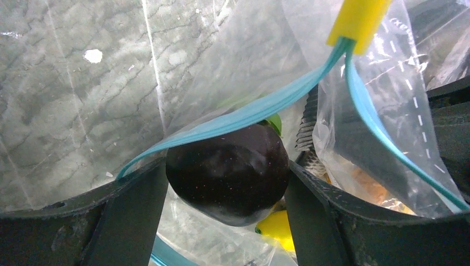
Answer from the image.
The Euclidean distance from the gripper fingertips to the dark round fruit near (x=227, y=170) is 0.045 m.
